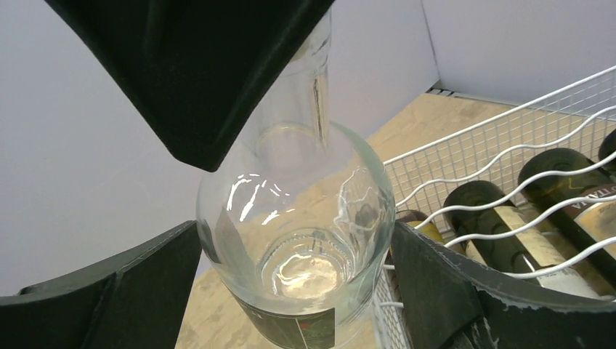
How far ahead of the fingertips is the wine bottle at (585, 219), measured along the gripper's pointing direction, in m? Leave out the unit.
0.081
Give the lateral move that would center the gripper on the wine bottle at (585, 219). Measure in m. Leave out the unit. Use signs: + is right.
0.261
